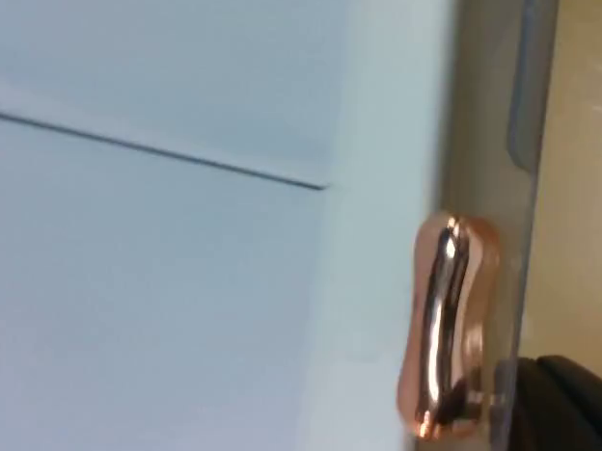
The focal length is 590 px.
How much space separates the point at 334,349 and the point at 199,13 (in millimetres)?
257

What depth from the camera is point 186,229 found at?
0.366m

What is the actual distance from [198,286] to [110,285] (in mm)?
55

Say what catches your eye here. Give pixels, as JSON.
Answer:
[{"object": "copper knob", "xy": [444, 329]}]

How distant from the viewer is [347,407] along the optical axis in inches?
18.73

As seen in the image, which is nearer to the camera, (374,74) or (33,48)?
(33,48)

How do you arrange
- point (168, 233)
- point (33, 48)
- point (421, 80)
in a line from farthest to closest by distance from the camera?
point (421, 80) > point (168, 233) > point (33, 48)

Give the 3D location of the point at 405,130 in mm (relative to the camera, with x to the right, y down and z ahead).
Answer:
(75, -68, 428)

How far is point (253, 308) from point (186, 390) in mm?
70

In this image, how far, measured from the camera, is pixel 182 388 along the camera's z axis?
0.397 meters

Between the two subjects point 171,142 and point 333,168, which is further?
point 333,168

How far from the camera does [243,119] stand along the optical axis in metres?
0.366

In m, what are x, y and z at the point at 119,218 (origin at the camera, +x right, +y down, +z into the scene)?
(-0.105, -0.004, 0.345)

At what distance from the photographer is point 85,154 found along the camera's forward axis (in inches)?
12.84

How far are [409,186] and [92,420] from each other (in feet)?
0.881

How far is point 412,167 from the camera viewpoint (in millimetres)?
438

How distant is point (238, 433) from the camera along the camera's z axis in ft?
1.413

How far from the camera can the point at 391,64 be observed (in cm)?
40.8
